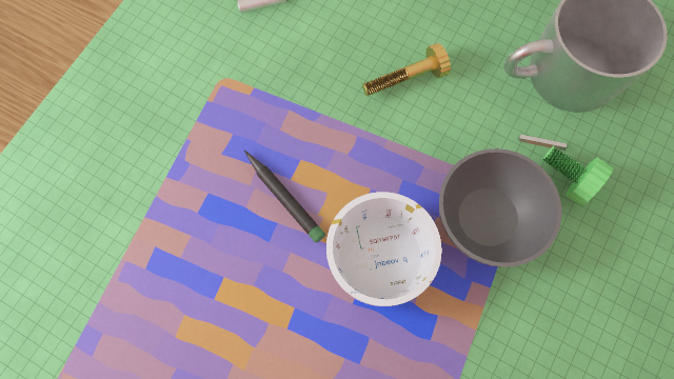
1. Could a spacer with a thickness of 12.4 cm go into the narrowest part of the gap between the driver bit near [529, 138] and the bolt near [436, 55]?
no
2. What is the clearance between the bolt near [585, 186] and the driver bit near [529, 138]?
about 1.2 cm
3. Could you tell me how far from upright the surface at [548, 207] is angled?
about 18 deg
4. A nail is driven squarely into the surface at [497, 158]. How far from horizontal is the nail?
about 14 deg
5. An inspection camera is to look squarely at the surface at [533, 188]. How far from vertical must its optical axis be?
about 63 deg
